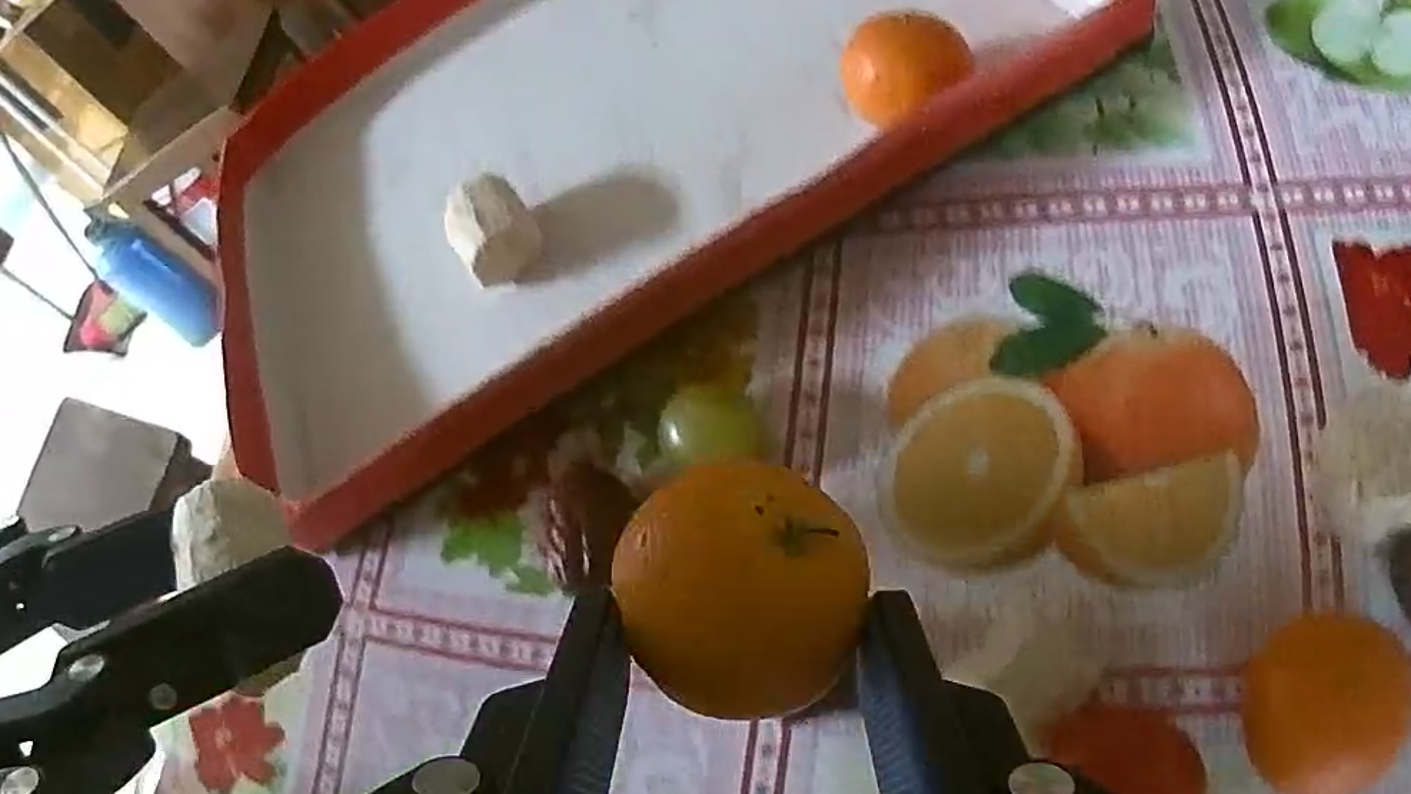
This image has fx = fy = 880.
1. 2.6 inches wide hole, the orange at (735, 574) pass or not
Yes.
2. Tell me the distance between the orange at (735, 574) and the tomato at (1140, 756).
0.087 metres.
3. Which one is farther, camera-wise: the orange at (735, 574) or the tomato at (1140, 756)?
The tomato.
